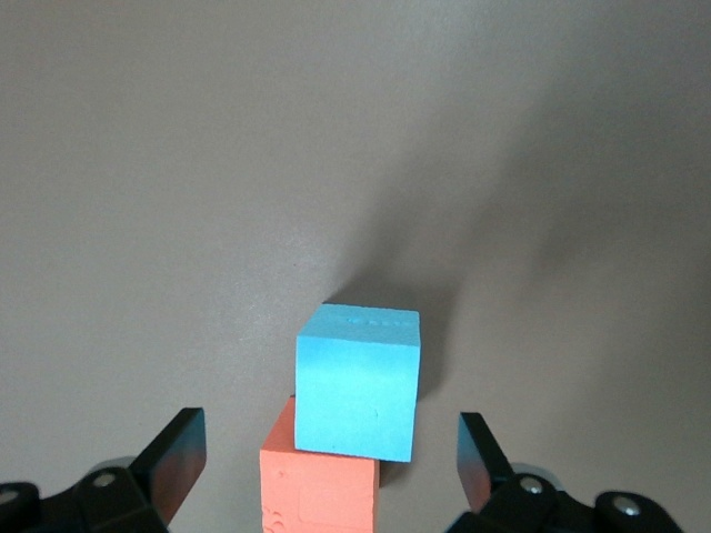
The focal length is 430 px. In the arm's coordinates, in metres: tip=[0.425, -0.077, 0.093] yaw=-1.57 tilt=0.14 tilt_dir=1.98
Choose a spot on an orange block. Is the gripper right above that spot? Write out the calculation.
Orange block: at (314, 493)
Where the gripper would land: (349, 387)
Error right in the image ≈ -0.020 m
Error up in the image ≈ -0.060 m
Image right, in the arm's axes = (cos(yaw), sin(yaw)) = (cos(-1.57), sin(-1.57)) = (0.001, -1.000)
Image up, in the arm's axes = (-sin(yaw), cos(yaw)) = (1.000, 0.001)
Move = error right × image right + error up × image up = -0.020 × (0.001, -1.000) + (-0.060) × (1.000, 0.001) = (-0.060, 0.020) m
New position = tip + move = (0.425, -0.077) + (-0.060, 0.020) = (0.365, -0.057) m
Distance to move = √((-0.060)² + 0.020²) = 0.063 m
Lined up (within 0.02 m)? 0.063 ≥ 0.02, so no
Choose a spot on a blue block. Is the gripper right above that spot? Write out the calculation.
Blue block: at (357, 352)
Where the gripper would land: (349, 387)
Error right in the image ≈ 0.004 m
Error up in the image ≈ 0.017 m
Image right, in the arm's axes = (cos(yaw), sin(yaw)) = (cos(-1.57), sin(-1.57)) = (0.001, -1.000)
Image up, in the arm's axes = (-sin(yaw), cos(yaw)) = (1.000, 0.001)
Move = error right × image right + error up × image up = 0.004 × (0.001, -1.000) + 0.017 × (1.000, 0.001) = (0.017, -0.004) m
New position = tip + move = (0.425, -0.077) + (0.017, -0.004) = (0.442, -0.081) m
Distance to move = √(0.017² + (-0.004)²) = 0.017 m
Lined up (within 0.02 m)? 0.017 < 0.02, so yes
